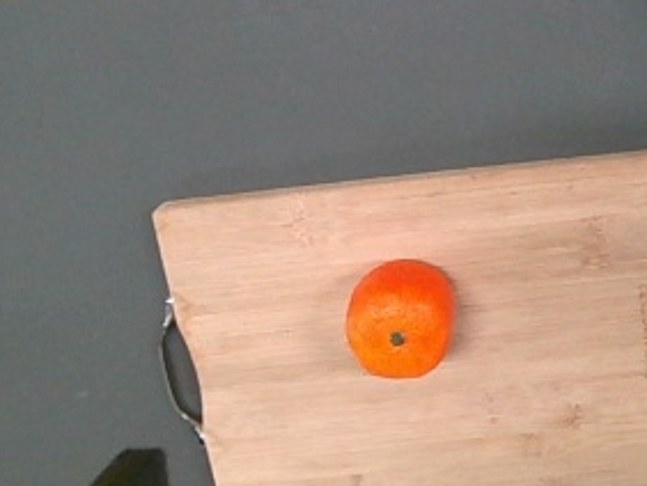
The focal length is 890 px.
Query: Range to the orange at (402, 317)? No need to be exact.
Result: 52 centimetres
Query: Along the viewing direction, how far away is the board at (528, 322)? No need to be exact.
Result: 57 centimetres
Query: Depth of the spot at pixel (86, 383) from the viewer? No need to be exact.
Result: 65 centimetres
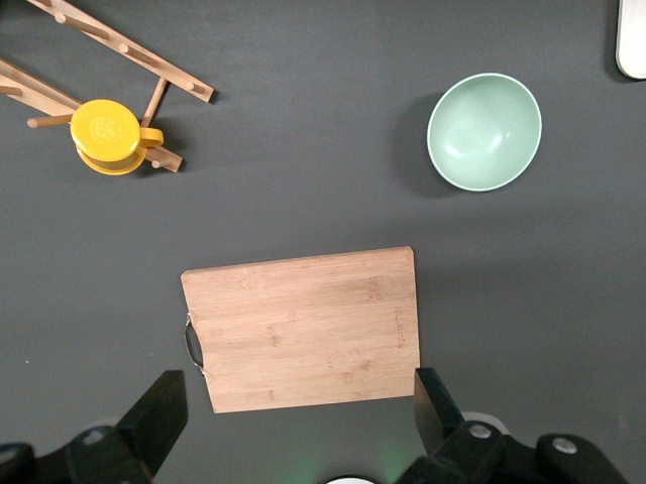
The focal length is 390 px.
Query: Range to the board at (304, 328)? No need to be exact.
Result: 58 centimetres
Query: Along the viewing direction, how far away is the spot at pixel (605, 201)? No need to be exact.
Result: 53 centimetres
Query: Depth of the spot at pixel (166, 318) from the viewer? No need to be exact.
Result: 59 centimetres
